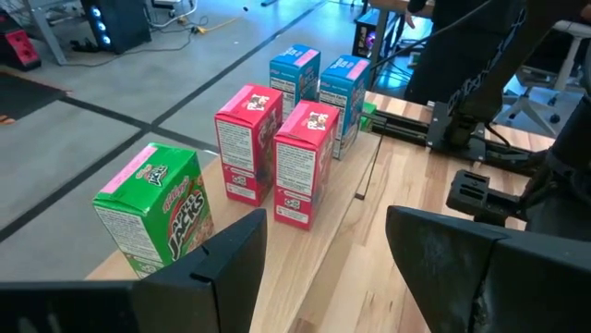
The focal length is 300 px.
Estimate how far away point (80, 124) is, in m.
2.06
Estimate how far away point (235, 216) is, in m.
0.35
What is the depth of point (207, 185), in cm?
38.6
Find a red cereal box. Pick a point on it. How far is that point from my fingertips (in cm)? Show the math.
Where the fingertips would meet: pixel (326, 221), depth ≈ 11.0 cm
Red cereal box: pixel (305, 138), depth ≈ 26.6 cm
Forward = object depth − fingertip depth = 26.6 − 11.0 = 15.6 cm
Right of the fingertips ≈ -0.4 cm
Down from the fingertips ≈ -4.7 cm
Straight-line distance = √(forward² + right² + down²) = √(15.6² + (-0.4)² + (-4.7)²) = 16.3 cm
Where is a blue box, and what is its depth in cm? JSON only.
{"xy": [343, 79], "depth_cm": 35.4}
